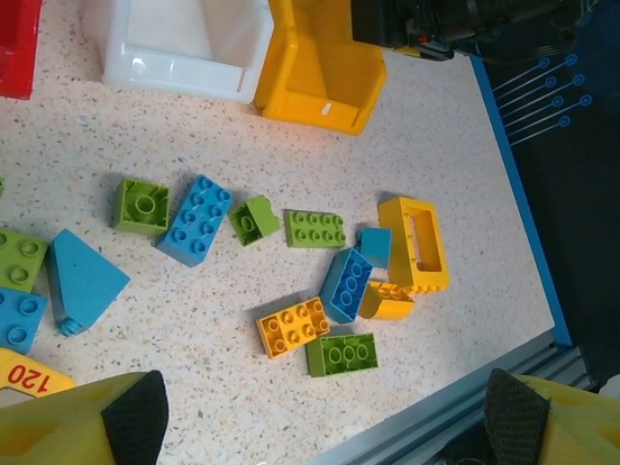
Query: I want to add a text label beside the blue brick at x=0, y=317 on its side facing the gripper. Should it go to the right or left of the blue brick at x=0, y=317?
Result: right
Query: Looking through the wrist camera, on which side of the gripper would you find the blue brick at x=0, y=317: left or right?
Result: left
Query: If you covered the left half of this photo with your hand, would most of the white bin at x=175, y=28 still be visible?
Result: no
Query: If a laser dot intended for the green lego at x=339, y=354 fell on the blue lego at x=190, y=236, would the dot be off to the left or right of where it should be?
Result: left
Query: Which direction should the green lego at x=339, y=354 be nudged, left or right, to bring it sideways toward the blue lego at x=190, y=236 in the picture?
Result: left
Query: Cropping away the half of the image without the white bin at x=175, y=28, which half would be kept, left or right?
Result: left
